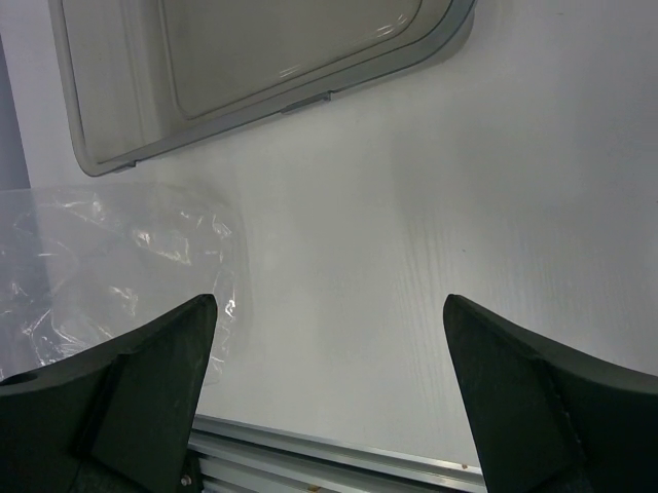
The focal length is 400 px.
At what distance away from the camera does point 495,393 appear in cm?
10.3

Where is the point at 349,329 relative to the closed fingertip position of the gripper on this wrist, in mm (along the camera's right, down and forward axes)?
(16, 51, 214)

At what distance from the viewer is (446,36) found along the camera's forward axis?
199mm

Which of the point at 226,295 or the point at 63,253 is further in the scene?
the point at 63,253

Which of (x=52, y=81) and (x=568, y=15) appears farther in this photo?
(x=52, y=81)

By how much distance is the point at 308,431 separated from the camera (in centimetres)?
40.9

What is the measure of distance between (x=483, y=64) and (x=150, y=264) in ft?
1.478

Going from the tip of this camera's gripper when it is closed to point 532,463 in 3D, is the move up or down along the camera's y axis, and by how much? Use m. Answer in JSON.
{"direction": "down", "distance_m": 0.026}

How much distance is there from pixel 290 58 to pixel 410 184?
16.3 centimetres

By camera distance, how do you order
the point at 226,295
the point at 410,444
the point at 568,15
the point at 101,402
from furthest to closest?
1. the point at 226,295
2. the point at 410,444
3. the point at 568,15
4. the point at 101,402

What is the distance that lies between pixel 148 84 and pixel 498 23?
396 millimetres

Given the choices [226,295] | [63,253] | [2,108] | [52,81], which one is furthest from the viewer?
[2,108]

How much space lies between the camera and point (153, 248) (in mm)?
517

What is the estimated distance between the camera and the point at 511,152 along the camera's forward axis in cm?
27.0

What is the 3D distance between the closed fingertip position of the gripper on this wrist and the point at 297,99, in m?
0.153

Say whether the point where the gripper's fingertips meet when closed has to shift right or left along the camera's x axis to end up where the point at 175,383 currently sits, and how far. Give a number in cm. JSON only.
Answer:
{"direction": "left", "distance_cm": 4.2}

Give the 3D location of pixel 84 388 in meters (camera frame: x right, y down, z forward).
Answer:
(-0.044, 0.025, 0.071)

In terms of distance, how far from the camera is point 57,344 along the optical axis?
29.09 inches

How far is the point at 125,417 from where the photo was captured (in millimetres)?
85

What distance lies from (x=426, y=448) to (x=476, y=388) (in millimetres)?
255

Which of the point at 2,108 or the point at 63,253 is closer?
the point at 63,253

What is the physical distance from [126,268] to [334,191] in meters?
0.365

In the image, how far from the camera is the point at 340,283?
1.188 ft

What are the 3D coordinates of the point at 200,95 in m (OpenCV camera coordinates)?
(-0.142, -0.168, 0.430)

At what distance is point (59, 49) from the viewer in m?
0.410

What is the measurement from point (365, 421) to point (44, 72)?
0.700m

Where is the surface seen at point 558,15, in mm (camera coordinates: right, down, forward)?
(139, -145, 246)
